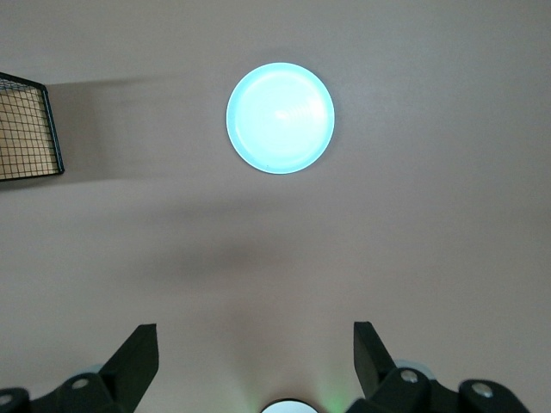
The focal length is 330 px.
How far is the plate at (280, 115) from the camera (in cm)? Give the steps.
True size: about 18.7 cm
Opposite edges: (280, 63), (280, 173)
Size in the image = 173 - 63 = 110 px
Depth = focal length * true size / size in the image = 330 * 18.7 / 110 = 56.1 cm
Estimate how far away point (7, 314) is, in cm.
67.0
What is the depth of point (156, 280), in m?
0.648
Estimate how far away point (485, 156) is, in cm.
58.7
